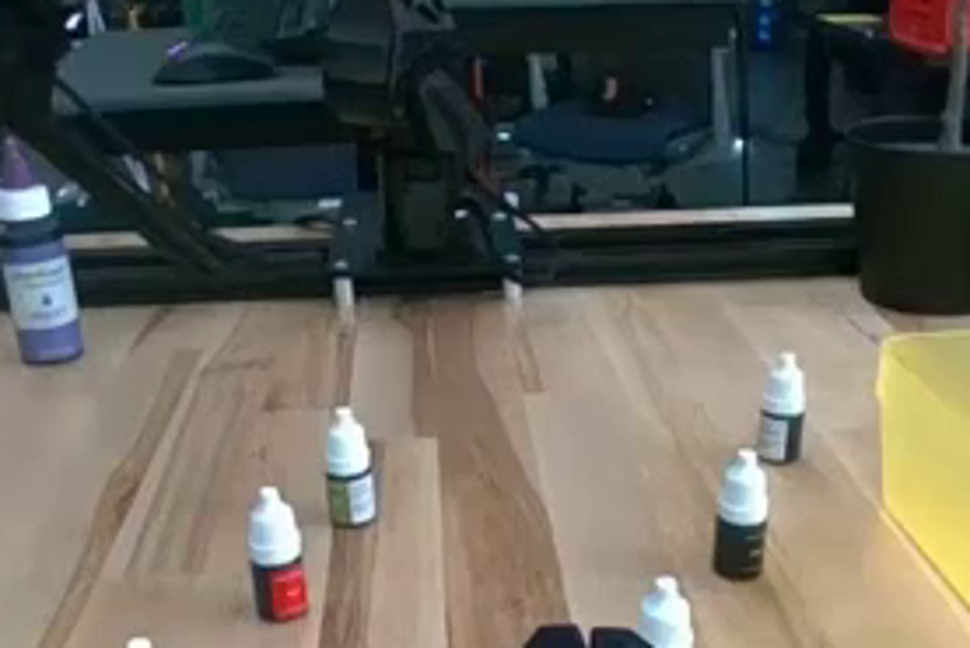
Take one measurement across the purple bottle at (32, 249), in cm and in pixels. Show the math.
Physical size ~ 12.3 cm
Edge pixels: (12, 137), (53, 361)
Size in pixels = sqrt((53 - 12)**2 + (361 - 137)**2) = 228 px
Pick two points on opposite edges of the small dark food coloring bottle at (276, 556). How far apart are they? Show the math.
Physical size ~ 4.9 cm
Edge pixels: (268, 487), (285, 623)
Size in pixels = sqrt((285 - 268)**2 + (623 - 487)**2) = 137 px
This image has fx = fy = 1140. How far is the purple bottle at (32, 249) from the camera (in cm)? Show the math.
Distance = focal length * physical size / size in pixels = 1140 * 12.3 / 228 = 61.5 cm
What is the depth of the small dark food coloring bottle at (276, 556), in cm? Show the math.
Distance = focal length * physical size / size in pixels = 1140 * 4.9 / 137 = 40.8 cm
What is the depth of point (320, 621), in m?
0.405
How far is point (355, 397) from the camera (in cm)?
58.6
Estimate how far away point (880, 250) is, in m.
0.690
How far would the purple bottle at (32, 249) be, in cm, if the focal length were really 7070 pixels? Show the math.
Distance = focal length * physical size / size in pixels = 7070 * 12.3 / 228 = 381.4 cm
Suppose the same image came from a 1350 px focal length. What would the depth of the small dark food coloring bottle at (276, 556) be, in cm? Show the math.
Distance = focal length * physical size / size in pixels = 1350 * 4.9 / 137 = 48.3 cm
